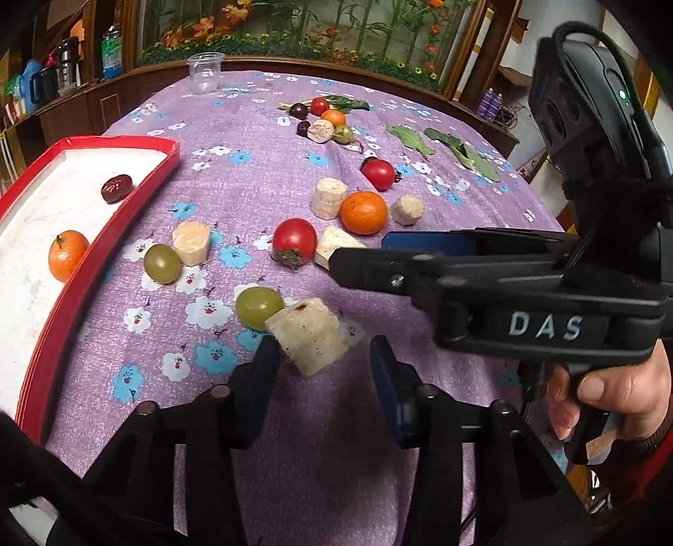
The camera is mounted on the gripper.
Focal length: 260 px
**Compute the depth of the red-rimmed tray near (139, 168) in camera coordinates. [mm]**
197 mm.

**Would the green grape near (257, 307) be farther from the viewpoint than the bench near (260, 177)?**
No.

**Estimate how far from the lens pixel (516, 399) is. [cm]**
13.8 cm.

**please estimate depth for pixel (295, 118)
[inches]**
12.6 in.

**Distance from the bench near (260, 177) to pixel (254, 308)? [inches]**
5.9 in.

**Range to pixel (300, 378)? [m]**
0.128 m.

